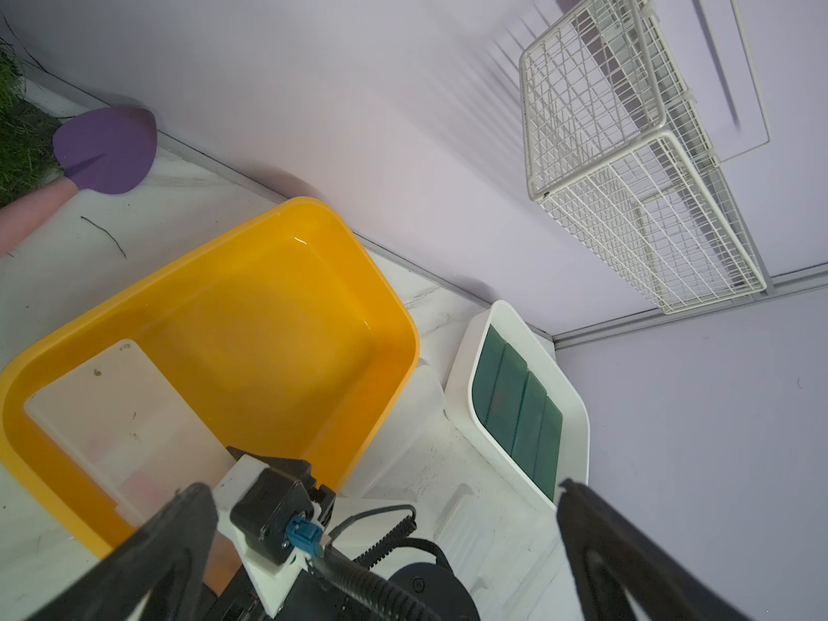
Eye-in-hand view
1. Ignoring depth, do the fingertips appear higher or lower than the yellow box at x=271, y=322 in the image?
lower
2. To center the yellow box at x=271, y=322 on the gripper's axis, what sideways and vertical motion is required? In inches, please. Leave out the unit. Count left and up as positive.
(5.8, -4.7)
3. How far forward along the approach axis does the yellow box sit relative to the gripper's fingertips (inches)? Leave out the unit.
12.1
